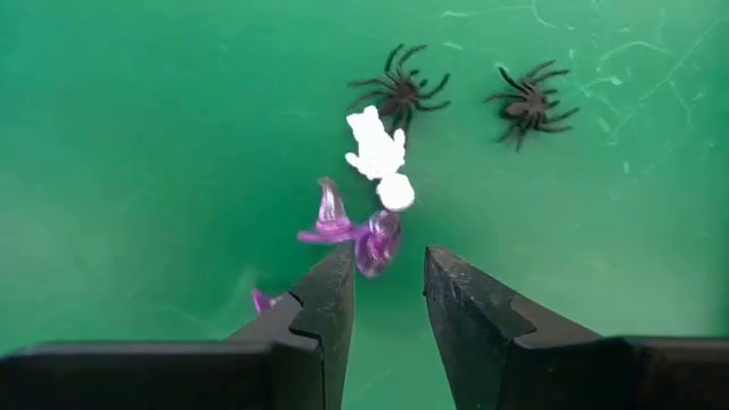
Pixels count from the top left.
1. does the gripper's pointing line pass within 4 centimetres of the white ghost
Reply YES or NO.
YES
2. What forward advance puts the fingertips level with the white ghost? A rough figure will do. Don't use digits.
Three centimetres
